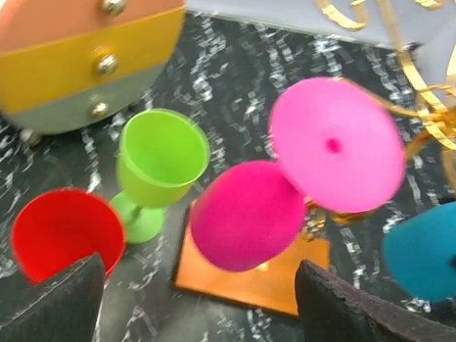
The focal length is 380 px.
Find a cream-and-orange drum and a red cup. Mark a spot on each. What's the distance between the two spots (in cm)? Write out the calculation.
Cream-and-orange drum: at (65, 54), depth ~ 37.0 cm
Red cup: at (67, 225), depth ~ 34.3 cm
Offset in the image plane ~ 16.7 cm
Depth offset = 37.0 - 34.3 = 2.7 cm
Total distance = sqrt(offset in the image plane**2 + depth offset**2) = sqrt(16.7**2 + 2.7**2) = 16.9 cm
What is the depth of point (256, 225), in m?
0.260
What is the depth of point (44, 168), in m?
0.485
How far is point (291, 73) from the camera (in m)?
0.714
